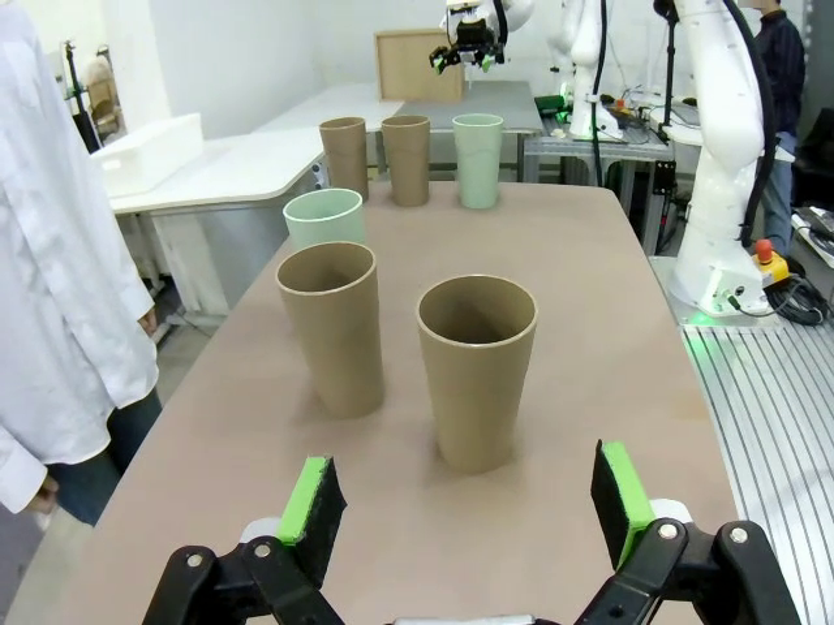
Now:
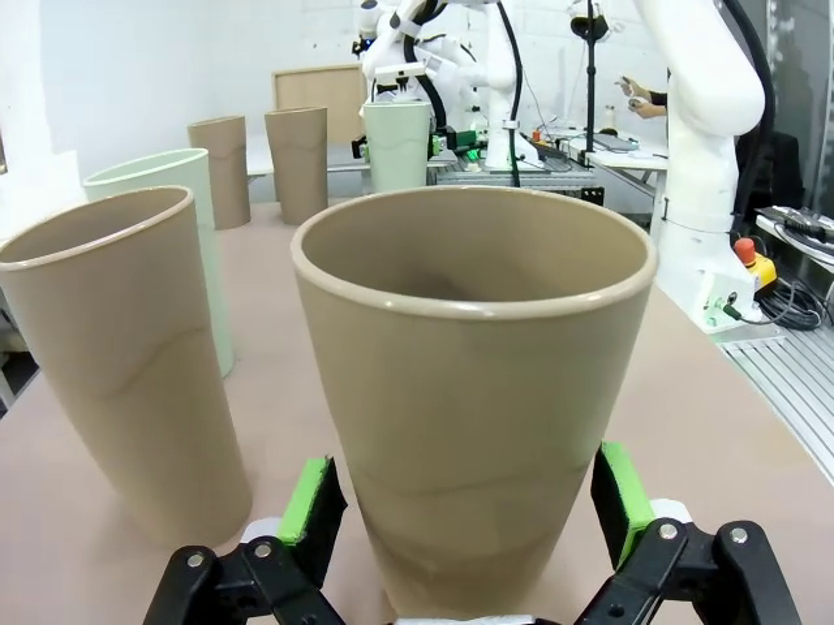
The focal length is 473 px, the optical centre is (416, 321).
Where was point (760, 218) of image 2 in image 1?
[795, 217]
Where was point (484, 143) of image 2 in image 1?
[571, 107]
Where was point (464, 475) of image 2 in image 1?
[472, 378]
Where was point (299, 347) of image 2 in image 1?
[409, 308]
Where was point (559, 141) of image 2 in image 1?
[642, 109]
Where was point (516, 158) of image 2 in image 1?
[597, 128]
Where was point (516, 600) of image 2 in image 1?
[499, 440]
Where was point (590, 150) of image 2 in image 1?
[667, 124]
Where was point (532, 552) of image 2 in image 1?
[500, 414]
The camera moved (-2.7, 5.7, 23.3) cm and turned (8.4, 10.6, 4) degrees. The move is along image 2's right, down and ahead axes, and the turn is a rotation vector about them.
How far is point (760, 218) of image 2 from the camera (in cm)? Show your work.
Match in image 1: (795, 217)
Lens distortion: too large to triangulate
Depth by eye ~ 84.9 cm
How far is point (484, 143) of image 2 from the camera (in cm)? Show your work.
Match in image 1: (571, 107)
Lens distortion: too large to triangulate
Depth by eye ~ 201.8 cm
